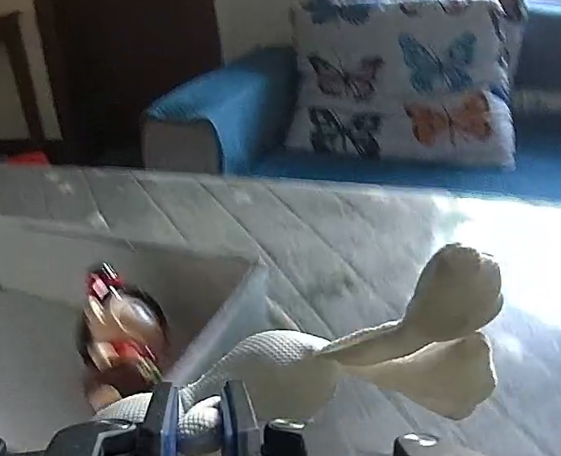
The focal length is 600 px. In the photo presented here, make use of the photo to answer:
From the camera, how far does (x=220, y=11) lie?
2.069 m

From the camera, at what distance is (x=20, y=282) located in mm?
458

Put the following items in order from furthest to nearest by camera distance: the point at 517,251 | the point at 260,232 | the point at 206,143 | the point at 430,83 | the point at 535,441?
the point at 430,83 → the point at 206,143 → the point at 260,232 → the point at 517,251 → the point at 535,441

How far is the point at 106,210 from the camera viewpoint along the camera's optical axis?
0.613 metres

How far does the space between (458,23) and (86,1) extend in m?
1.674

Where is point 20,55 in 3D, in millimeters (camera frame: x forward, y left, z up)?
(2435, 1132, 781)

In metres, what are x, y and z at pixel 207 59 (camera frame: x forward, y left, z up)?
(2.245, 0.270, 0.645)

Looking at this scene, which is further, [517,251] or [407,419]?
[517,251]

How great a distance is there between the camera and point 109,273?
14.38 inches

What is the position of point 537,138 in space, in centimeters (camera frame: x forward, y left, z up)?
(161.3, -74.3, 25.7)

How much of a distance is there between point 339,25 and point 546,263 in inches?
51.13

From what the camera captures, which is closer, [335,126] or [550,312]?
[550,312]

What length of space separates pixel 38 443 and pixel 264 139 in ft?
4.370

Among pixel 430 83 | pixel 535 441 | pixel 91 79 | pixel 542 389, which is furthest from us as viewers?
pixel 91 79

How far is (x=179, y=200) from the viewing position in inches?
24.23

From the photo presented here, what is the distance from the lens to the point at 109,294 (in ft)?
1.152

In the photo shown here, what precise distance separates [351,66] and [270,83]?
22.9 cm

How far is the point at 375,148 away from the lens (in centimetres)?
154.6

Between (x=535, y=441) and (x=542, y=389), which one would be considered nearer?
(x=535, y=441)

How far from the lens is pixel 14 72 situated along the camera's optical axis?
8.108 ft

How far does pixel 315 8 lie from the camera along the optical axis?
5.414 ft

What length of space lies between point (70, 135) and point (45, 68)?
1.056 ft

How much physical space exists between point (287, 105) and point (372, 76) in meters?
0.265
